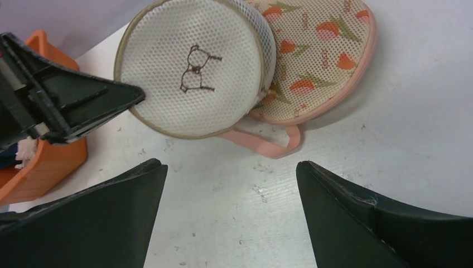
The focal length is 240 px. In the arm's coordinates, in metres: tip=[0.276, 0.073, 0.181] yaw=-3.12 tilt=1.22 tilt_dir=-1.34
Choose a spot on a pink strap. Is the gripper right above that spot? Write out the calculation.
Pink strap: at (270, 150)
Spot straight below the gripper: (304, 185)
Gap right in the image ≈ -0.040 m
Gap up in the image ≈ 0.047 m
Image right, in the arm's axes = (cos(yaw), sin(yaw)) = (cos(-3.12), sin(-3.12)) = (-1.000, -0.022)
Image up, in the arm's axes = (-sin(yaw), cos(yaw)) = (0.022, -1.000)
Move = gap right × image right + gap up × image up = -0.040 × (-1.000, -0.022) + 0.047 × (0.022, -1.000) = (0.041, -0.046) m
Target = tip + move = (0.276, 0.073) + (0.041, -0.046) = (0.317, 0.027) m
Length of the move = √(0.041² + (-0.046)²) = 0.062 m
Lined up (within 0.02 m)? 0.062 ≥ 0.02, so no
